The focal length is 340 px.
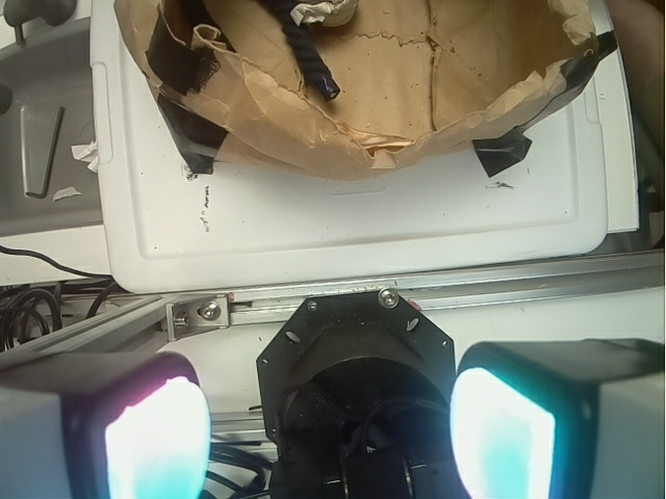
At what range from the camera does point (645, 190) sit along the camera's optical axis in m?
0.275

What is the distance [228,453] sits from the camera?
31.0 centimetres

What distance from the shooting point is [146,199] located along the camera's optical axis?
0.289m

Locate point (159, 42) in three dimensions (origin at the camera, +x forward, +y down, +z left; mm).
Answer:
(149, -96, 71)

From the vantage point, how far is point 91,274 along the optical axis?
0.986 feet

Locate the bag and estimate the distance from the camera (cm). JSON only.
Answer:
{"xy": [468, 87], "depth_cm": 27.5}

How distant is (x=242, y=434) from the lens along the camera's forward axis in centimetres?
30.5

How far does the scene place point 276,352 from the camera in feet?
0.932

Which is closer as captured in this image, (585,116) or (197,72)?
(197,72)

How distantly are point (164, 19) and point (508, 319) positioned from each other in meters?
0.319

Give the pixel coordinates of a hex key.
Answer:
(51,156)

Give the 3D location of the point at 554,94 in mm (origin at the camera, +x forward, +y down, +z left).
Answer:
(152, -76, -112)

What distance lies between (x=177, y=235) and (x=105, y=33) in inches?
7.51

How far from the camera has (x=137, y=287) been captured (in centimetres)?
29.2

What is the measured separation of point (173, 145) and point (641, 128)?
1.356ft

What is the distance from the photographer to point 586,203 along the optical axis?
276 mm

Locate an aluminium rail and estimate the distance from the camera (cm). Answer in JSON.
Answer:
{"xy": [468, 284], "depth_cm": 28.5}

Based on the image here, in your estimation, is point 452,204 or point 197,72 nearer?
point 197,72

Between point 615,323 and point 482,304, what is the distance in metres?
0.129

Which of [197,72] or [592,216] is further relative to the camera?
[592,216]

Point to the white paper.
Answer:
(321, 11)
